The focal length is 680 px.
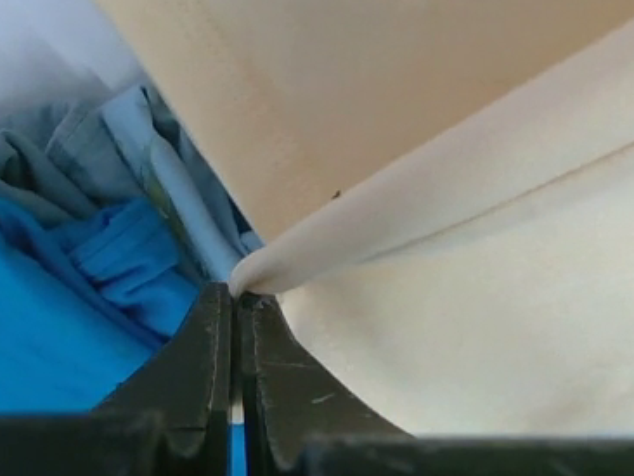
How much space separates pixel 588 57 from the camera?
13.4 centimetres

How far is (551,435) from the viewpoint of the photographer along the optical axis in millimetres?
36

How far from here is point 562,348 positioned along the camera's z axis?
0.620 feet

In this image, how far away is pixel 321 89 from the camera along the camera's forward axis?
0.165 m

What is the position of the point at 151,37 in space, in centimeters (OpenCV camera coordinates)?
(-4.2, -5.1, 16.6)

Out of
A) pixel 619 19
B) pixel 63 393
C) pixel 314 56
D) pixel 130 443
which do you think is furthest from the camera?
pixel 63 393

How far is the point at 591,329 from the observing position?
182 mm

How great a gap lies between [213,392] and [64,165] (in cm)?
12.4

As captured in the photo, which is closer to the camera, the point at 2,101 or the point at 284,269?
the point at 284,269

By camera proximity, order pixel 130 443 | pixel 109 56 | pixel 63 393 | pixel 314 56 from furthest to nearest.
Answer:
1. pixel 63 393
2. pixel 109 56
3. pixel 314 56
4. pixel 130 443

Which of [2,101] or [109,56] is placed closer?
[109,56]

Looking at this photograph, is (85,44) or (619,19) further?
(85,44)

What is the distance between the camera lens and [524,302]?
0.183 m

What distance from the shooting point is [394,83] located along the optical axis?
157 mm

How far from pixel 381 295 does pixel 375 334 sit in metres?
0.016

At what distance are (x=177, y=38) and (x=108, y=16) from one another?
19 millimetres

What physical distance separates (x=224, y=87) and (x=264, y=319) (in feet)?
0.249

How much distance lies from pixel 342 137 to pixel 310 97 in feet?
0.042

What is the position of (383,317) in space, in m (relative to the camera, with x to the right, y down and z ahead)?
(0.019, 0.023, 0.200)

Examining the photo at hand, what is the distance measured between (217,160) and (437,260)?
0.207 feet

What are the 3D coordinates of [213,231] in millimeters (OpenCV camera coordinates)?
(-28, -2, 183)

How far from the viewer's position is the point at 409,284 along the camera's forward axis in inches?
7.50

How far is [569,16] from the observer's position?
135 millimetres
